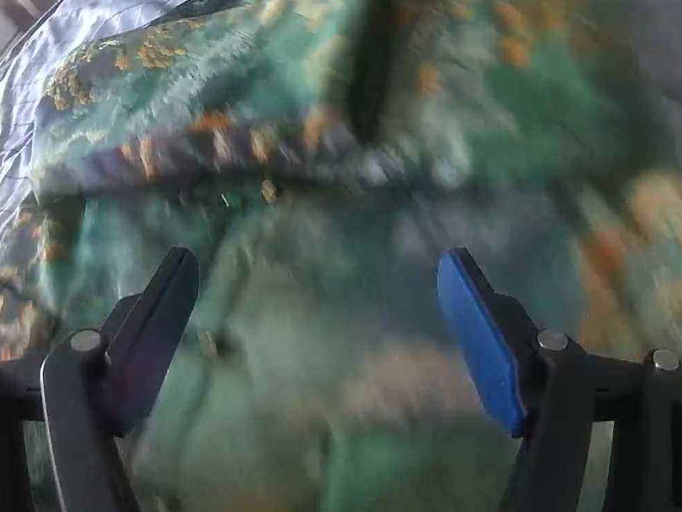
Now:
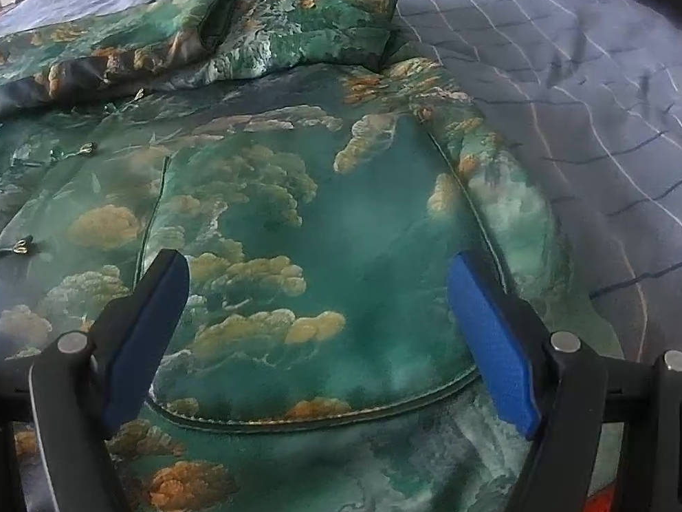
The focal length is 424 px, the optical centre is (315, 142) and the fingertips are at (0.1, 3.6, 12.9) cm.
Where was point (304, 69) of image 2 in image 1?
[518, 207]
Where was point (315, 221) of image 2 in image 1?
out of view
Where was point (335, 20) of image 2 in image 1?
[567, 115]
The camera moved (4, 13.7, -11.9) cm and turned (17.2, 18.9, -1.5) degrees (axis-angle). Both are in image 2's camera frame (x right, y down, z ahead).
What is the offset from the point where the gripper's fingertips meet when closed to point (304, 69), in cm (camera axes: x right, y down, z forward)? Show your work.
In image 1: (518, 207)
Lens distortion: large, but it mostly cancels out here
With the camera's turn undone = (518, 207) rotated by (-17.2, -18.9, 1.5) degrees = (371, 339)
Disparity in y = 339 - 69 = 270 px
Pixels from centre = 339 - 142 = 197 px
Depth = (focal length * move down - pixels from centre * move ahead) / disparity = (424 * 13.7 - 197 * (-11.9)) / 270 = (5808.8 - (-2344.3)) / 270 = 8153.1 / 270 = 30.2 cm
Right of the camera = (x - centre x) * depth / focal length = (304 - 315) * 30.2 / 424 = -0.8 cm
Down from the camera = (y - centre y) * depth / focal length = (69 - 142) * 30.2 / 424 = -5.2 cm
Offset = (right, down, depth) - fingertips = (-0.8, -5.2, 30.2) - (0.1, 3.6, 12.9) = (-0.9, -8.8, 17.3) cm
Would closing now pinch that exact spot? no
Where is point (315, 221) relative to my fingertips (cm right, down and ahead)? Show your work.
In image 1: out of view, so can't triangulate
Estimated depth ~ 16.4 cm
Right of the camera = (x - centre x) * depth / focal length = (315 - 315) * 16.4 / 424 = 0.0 cm
Down from the camera = (y - centre y) * depth / focal length = (221 - 142) * 16.4 / 424 = 3.1 cm
Offset = (right, down, depth) - fingertips = (0.0, 3.1, 16.4) - (0.1, 3.6, 12.9) = (-0.1, -0.5, 3.5) cm
Would closing now pinch that exact spot? no
